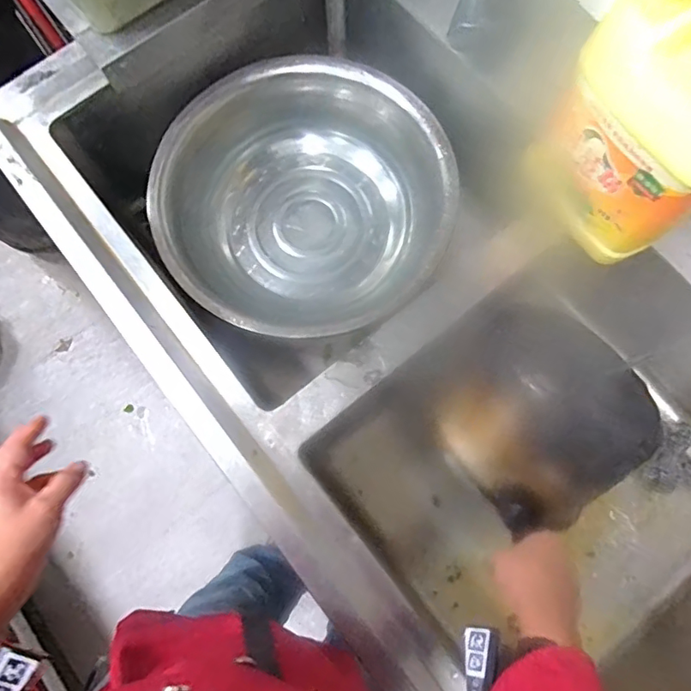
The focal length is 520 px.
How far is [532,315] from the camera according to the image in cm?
66.3

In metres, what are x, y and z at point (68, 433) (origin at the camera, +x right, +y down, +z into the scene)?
(-0.747, 0.237, 1.392)

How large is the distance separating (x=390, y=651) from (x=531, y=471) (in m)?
0.25

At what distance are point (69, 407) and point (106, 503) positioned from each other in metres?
0.30

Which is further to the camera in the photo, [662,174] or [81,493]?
[81,493]

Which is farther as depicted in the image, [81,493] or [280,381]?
[81,493]

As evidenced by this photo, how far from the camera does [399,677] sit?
0.56 meters

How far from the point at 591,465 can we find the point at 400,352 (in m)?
0.25

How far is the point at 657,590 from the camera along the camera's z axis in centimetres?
80.8

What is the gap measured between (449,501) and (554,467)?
33.0 cm

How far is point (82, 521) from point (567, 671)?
127.4 centimetres

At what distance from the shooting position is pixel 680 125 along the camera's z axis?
455 millimetres

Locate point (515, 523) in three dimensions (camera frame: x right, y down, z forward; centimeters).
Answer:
(19.9, 20.8, 60.5)

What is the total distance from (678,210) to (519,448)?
30.8 cm

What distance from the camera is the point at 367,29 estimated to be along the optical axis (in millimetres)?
890

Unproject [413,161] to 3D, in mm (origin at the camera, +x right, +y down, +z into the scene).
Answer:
(113, -305, 859)

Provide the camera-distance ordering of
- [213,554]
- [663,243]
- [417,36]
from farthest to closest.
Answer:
[213,554], [417,36], [663,243]

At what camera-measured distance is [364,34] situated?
2.962 ft

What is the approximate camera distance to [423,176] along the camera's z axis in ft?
2.78

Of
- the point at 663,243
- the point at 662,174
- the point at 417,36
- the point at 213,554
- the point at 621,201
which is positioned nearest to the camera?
the point at 662,174

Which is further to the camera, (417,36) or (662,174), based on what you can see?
(417,36)

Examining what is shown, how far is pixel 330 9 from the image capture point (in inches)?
35.51

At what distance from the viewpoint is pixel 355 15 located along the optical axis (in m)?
0.89
